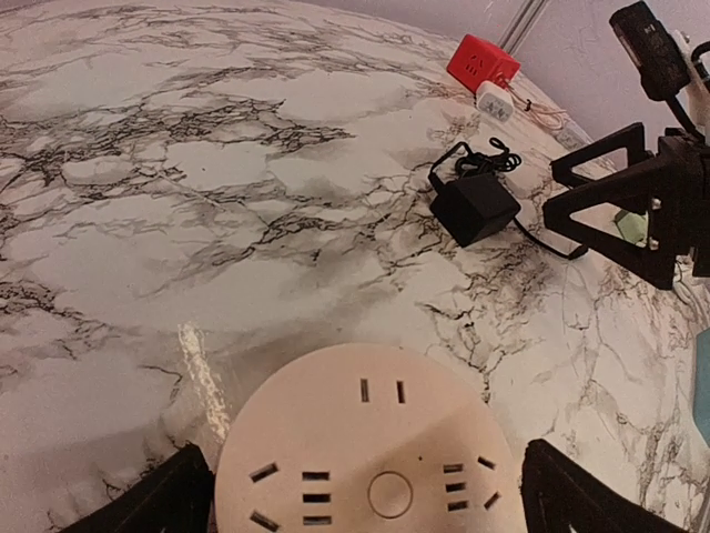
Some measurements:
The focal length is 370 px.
[INFO] distance from camera to the spot at pixel (270, 86): 9.9 in.
[INFO] distance from camera to the round white socket at (362, 455): 3.8 in.
[INFO] distance from camera to the plug at (476, 208): 8.1 in.
[INFO] distance from camera to the spot at pixel (615, 140): 8.3 in.
[INFO] distance from camera to the spot at pixel (581, 67): 22.6 in.
[INFO] distance from camera to the spot at pixel (367, 479): 3.6 in.
